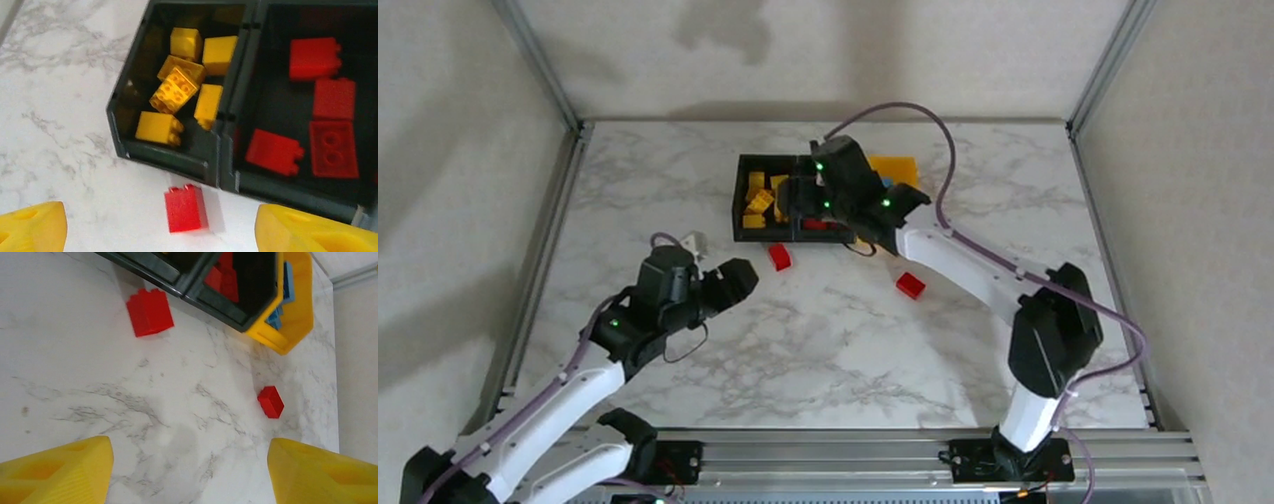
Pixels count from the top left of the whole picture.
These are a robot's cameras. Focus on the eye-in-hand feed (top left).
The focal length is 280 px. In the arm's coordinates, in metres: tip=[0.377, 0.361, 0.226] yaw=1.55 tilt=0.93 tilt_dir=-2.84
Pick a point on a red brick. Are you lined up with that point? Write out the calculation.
Red brick: at (184, 207)
Spot straight below the gripper: (247, 232)
Error right in the image ≈ -0.051 m
Error up in the image ≈ 0.022 m
Image right, in the arm's axes = (cos(yaw), sin(yaw)) = (cos(1.55), sin(1.55)) = (0.021, 1.000)
Image up, in the arm's axes = (-sin(yaw), cos(yaw)) = (-1.000, 0.021)
Move = error right * image right + error up * image up = -0.051 * (0.021, 1.000) + 0.022 * (-1.000, 0.021) = (-0.023, -0.051) m
Target = tip + move = (0.377, 0.361) + (-0.023, -0.051) = (0.354, 0.310) m
Distance to move = sqrt((-0.023)^2 + (-0.051)^2) = 0.056 m
Lined up (within 0.02 m)? 0.056 >= 0.02, so no
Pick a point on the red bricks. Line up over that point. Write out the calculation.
Red bricks: at (316, 115)
Spot straight below the gripper: (247, 232)
Error right in the image ≈ 0.078 m
Error up in the image ≈ 0.099 m
Image right, in the arm's axes = (cos(yaw), sin(yaw)) = (cos(1.55), sin(1.55)) = (0.021, 1.000)
Image up, in the arm's axes = (-sin(yaw), cos(yaw)) = (-1.000, 0.021)
Move = error right * image right + error up * image up = 0.078 * (0.021, 1.000) + 0.099 * (-1.000, 0.021) = (-0.097, 0.080) m
Target = tip + move = (0.377, 0.361) + (-0.097, 0.080) = (0.280, 0.441) m
Distance to move = sqrt((-0.097)^2 + 0.080^2) = 0.126 m
Lined up before the move (within 0.02 m)? 0.126 >= 0.02, so no
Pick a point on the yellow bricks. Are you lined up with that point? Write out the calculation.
Yellow bricks: at (180, 83)
Spot straight below the gripper: (247, 232)
Error right in the image ≈ -0.044 m
Error up in the image ≈ 0.146 m
Image right, in the arm's axes = (cos(yaw), sin(yaw)) = (cos(1.55), sin(1.55)) = (0.021, 1.000)
Image up, in the arm's axes = (-sin(yaw), cos(yaw)) = (-1.000, 0.021)
Move = error right * image right + error up * image up = -0.044 * (0.021, 1.000) + 0.146 * (-1.000, 0.021) = (-0.147, -0.041) m
Target = tip + move = (0.377, 0.361) + (-0.147, -0.041) = (0.230, 0.320) m
Distance to move = sqrt((-0.147)^2 + (-0.041)^2) = 0.153 m
Lined up (within 0.02 m)? 0.153 >= 0.02, so no
